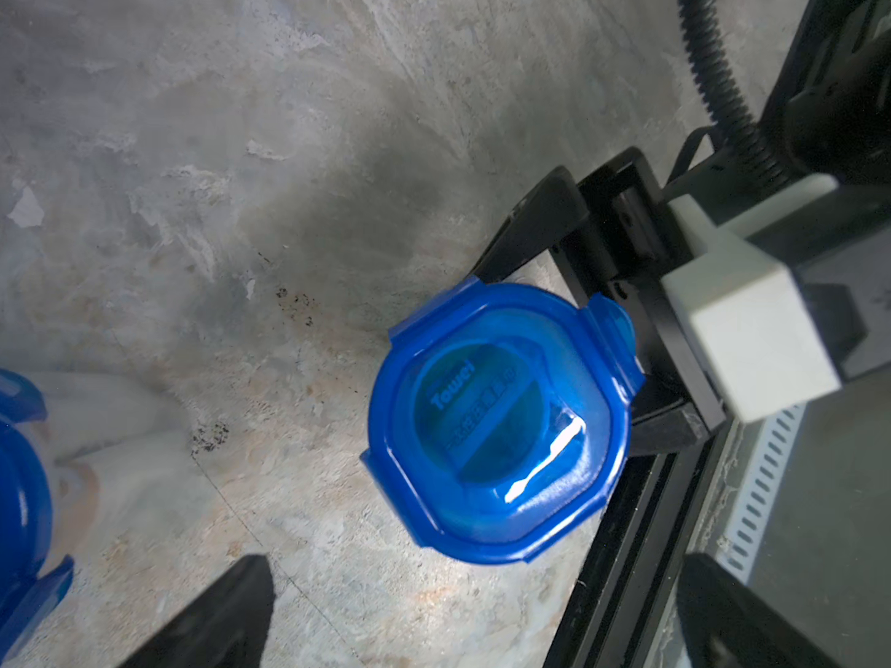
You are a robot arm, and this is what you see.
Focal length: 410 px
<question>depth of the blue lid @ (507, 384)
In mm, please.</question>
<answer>140</answer>
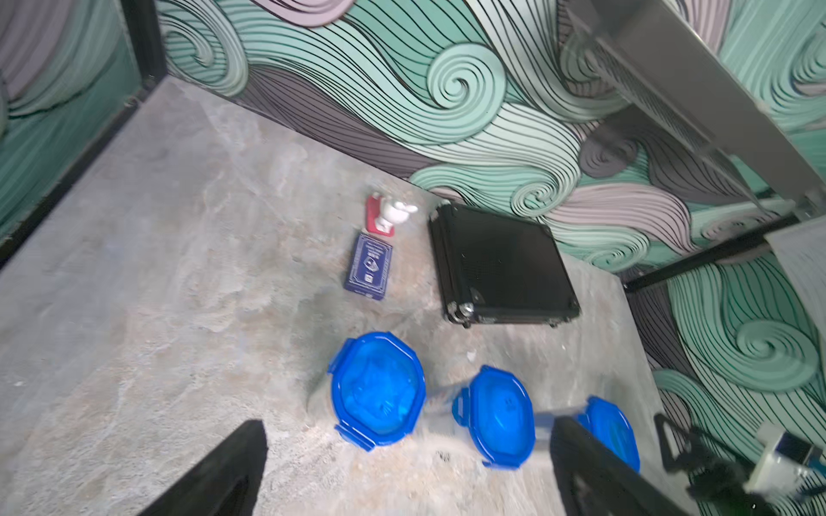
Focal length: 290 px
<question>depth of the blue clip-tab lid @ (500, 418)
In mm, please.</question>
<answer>288</answer>
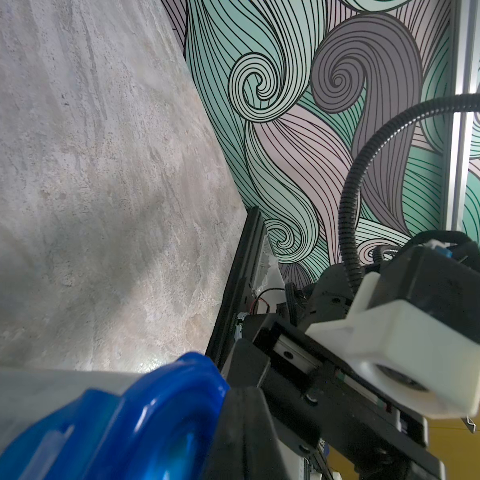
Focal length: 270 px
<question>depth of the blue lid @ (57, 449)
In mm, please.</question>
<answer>79</answer>
